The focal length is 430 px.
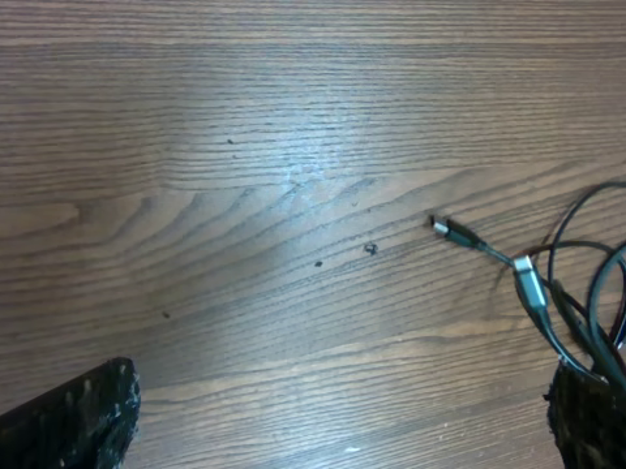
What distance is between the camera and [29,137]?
0.821 ft

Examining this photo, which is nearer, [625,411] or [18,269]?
[625,411]

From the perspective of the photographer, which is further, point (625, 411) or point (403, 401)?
point (403, 401)

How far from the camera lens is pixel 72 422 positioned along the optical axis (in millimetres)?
77

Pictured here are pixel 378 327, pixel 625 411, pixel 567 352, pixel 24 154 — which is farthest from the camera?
pixel 567 352

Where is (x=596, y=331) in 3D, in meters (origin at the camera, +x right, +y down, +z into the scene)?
(0.253, 0.087, 0.355)

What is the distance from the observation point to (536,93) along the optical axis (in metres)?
0.32

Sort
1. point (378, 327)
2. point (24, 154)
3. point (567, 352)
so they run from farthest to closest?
point (567, 352)
point (378, 327)
point (24, 154)

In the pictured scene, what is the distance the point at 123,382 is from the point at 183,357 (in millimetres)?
201

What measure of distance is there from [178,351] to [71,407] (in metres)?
0.21

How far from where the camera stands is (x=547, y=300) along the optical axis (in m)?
0.34

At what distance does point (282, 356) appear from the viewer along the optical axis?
0.30 m

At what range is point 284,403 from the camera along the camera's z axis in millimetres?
301

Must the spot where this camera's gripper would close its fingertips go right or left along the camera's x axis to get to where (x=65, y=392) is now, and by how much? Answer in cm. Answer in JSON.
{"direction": "left", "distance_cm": 5.1}

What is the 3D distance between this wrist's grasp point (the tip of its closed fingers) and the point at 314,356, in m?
0.21

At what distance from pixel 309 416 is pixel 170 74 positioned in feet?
0.81

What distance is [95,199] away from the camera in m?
0.26

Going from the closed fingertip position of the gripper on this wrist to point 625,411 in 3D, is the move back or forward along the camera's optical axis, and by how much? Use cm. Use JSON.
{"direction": "back", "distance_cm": 2.7}

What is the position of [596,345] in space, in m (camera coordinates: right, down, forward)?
(0.253, 0.100, 0.355)

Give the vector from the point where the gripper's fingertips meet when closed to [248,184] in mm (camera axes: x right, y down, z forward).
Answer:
(-49, -66, 184)

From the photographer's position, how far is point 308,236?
292 millimetres

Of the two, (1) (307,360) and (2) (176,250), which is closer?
(2) (176,250)

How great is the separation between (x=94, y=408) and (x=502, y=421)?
35.7cm

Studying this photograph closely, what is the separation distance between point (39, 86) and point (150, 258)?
0.11 meters

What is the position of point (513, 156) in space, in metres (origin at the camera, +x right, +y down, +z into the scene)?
(0.158, -0.061, 0.321)

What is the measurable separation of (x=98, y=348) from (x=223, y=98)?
0.17 metres

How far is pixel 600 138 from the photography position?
0.34m
